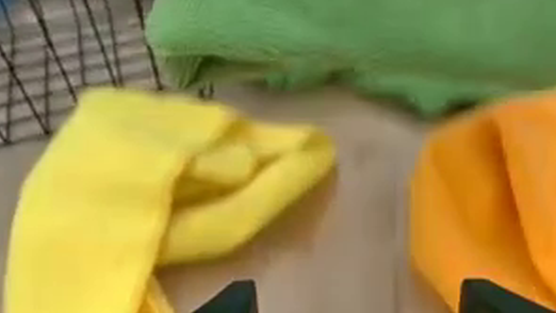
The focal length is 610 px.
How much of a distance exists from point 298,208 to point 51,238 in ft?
0.467

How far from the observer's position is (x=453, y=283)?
298 mm

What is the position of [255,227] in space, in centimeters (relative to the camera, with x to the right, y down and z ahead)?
(-1.2, 4.0, 34.3)

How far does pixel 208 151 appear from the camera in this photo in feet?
1.214

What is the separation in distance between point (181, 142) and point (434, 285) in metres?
0.169

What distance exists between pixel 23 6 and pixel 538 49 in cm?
46.8

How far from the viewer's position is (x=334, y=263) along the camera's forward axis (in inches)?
13.45

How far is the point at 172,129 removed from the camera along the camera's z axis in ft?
1.253

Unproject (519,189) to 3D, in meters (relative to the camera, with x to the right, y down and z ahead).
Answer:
(0.129, 0.018, 0.322)

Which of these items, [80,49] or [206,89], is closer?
[206,89]

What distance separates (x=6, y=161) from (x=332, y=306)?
10.22 inches

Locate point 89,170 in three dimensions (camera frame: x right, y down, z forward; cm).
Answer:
(-10.6, 0.9, 35.0)

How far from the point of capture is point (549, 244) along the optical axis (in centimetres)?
31.1

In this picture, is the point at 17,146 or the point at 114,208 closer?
the point at 114,208

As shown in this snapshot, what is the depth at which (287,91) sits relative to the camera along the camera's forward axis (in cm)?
46.8

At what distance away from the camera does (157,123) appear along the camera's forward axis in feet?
1.259

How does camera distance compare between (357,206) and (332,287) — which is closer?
(332,287)

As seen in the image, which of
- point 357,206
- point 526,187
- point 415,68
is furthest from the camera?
point 415,68

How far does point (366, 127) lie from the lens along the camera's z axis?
428mm

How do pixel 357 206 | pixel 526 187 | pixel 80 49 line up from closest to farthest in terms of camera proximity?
1. pixel 526 187
2. pixel 357 206
3. pixel 80 49

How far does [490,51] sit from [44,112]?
13.02 inches

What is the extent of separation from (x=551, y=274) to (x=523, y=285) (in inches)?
0.61

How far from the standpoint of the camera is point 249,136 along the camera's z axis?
403 millimetres
